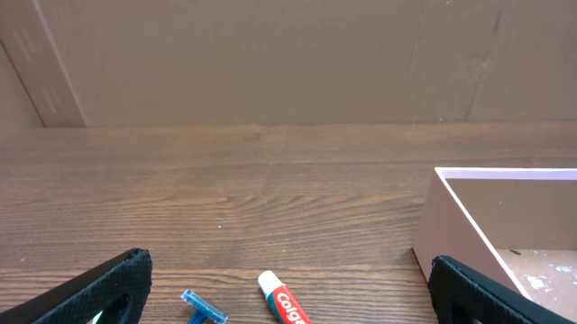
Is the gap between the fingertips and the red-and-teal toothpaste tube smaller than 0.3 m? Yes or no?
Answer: yes
